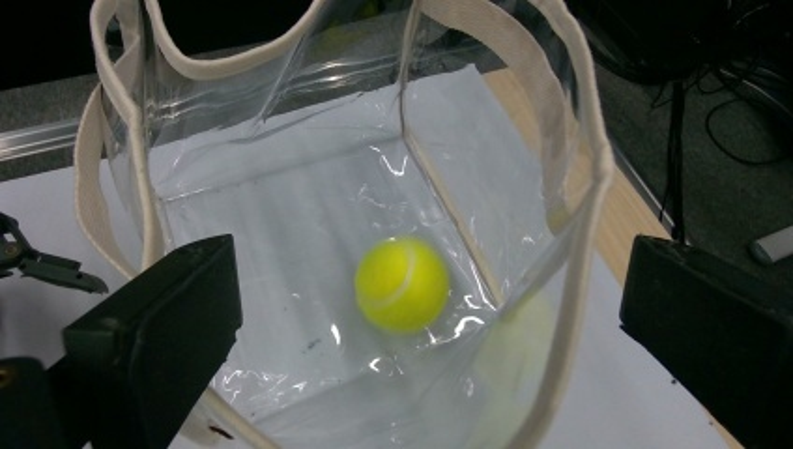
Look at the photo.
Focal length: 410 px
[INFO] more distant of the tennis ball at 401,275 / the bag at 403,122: the bag
